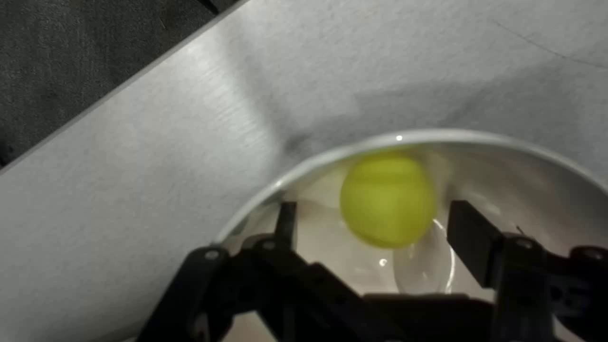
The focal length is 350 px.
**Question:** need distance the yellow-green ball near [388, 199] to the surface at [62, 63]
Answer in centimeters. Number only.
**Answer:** 116.9

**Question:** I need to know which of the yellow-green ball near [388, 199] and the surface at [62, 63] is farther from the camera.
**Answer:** surface at [62, 63]

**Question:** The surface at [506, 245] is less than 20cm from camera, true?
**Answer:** Yes

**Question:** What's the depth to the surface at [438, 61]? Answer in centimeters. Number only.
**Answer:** 17.0

